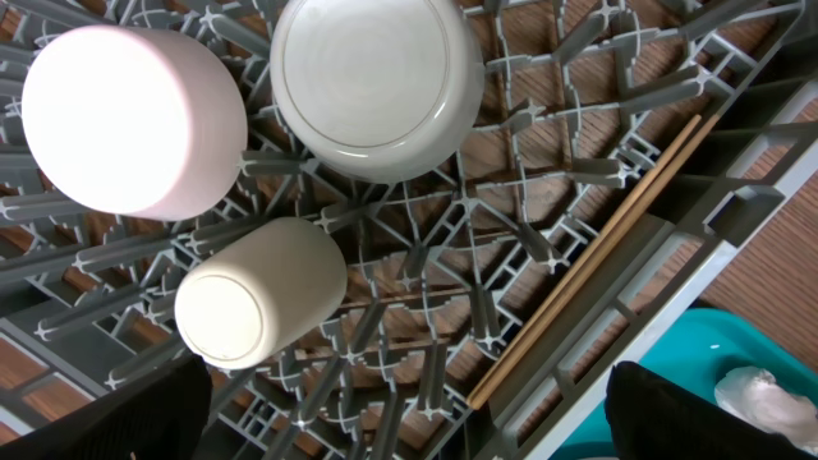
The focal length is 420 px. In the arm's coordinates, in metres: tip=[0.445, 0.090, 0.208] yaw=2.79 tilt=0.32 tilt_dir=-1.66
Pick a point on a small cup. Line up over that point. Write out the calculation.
Small cup: at (265, 289)
Going straight down, the gripper lands at: (433, 239)
Error right in the picture: about -0.079 m
Error up in the picture: about -0.011 m
Picture right, in the arm's axes = (cos(yaw), sin(yaw)) = (cos(2.79), sin(2.79)) = (-0.939, 0.344)
Picture up, in the arm's axes = (-sin(yaw), cos(yaw)) = (-0.344, -0.939)
Move = error right * picture right + error up * picture up = -0.079 * (-0.939, 0.344) + (-0.011) * (-0.344, -0.939) = (0.078, -0.017) m
New position = tip + move = (0.445, 0.090) + (0.078, -0.017) = (0.523, 0.073) m
Length of the move = sqrt(0.078^2 + (-0.017)^2) = 0.080 m
Lined up before the move (within 0.02 m)? 0.080 >= 0.02, so no
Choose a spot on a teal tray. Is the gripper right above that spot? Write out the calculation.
Teal tray: at (711, 344)
Going straight down, the gripper lands at: (433, 239)
Error right in the picture: about 0.199 m
Error up in the picture: about -0.072 m
Picture right, in the arm's axes = (cos(yaw), sin(yaw)) = (cos(2.79), sin(2.79)) = (-0.939, 0.344)
Picture up, in the arm's axes = (-sin(yaw), cos(yaw)) = (-0.344, -0.939)
Move = error right * picture right + error up * picture up = 0.199 * (-0.939, 0.344) + (-0.072) * (-0.344, -0.939) = (-0.162, 0.136) m
New position = tip + move = (0.445, 0.090) + (-0.162, 0.136) = (0.283, 0.226) m
Length of the move = sqrt((-0.162)^2 + 0.136^2) = 0.212 m
Lined up (within 0.02 m)? 0.212 >= 0.02, so no
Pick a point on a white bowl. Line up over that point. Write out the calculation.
White bowl: at (376, 59)
Going straight down, the gripper lands at: (433, 239)
Error right in the picture: about -0.026 m
Error up in the picture: about 0.100 m
Picture right, in the arm's axes = (cos(yaw), sin(yaw)) = (cos(2.79), sin(2.79)) = (-0.939, 0.344)
Picture up, in the arm's axes = (-sin(yaw), cos(yaw)) = (-0.344, -0.939)
Move = error right * picture right + error up * picture up = -0.026 * (-0.939, 0.344) + 0.100 * (-0.344, -0.939) = (-0.010, -0.103) m
New position = tip + move = (0.445, 0.090) + (-0.010, -0.103) = (0.435, -0.013) m
Length of the move = sqrt((-0.010)^2 + (-0.103)^2) = 0.103 m
Lined up before the move (within 0.02 m)? 0.103 >= 0.02, so no
